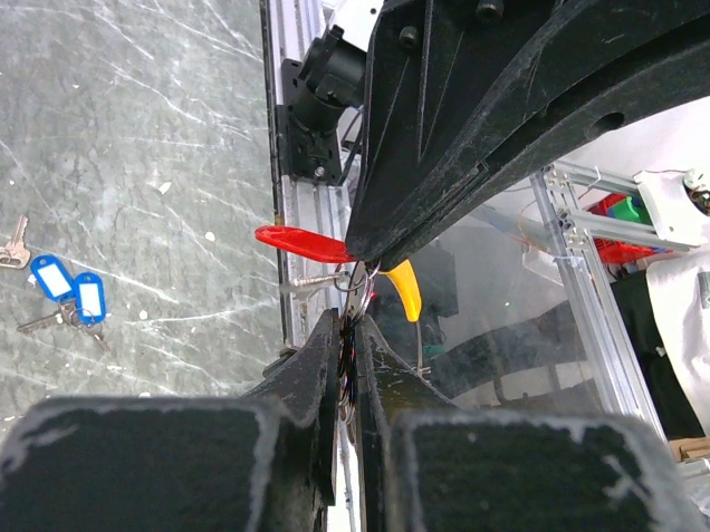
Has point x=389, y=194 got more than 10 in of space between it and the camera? No
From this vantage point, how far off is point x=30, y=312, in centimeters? The depth is 36.5 cm.
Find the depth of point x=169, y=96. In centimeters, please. About 51.2 cm from the camera.
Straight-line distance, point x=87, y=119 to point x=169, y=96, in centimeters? 9.6 cm or so.
